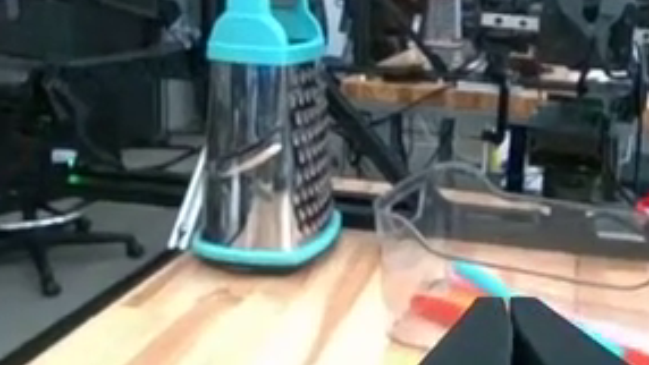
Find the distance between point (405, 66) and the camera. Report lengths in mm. I'd say 1937 mm.
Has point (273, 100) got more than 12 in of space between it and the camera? Yes.
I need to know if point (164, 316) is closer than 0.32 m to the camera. No.
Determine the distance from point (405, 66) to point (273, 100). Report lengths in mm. I'd say 1333 mm.
